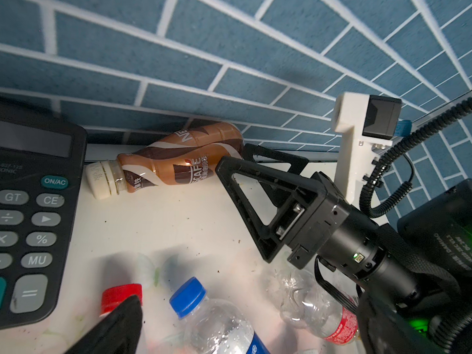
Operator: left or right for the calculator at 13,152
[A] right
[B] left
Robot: B
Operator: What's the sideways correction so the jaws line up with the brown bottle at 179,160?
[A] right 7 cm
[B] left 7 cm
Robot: B
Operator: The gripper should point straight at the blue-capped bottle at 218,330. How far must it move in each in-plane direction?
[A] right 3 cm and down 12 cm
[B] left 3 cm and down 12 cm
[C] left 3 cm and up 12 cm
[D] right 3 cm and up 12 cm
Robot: B
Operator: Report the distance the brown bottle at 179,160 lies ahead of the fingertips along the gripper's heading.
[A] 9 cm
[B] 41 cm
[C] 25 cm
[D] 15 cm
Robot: D
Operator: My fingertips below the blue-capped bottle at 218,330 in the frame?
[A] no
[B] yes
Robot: A
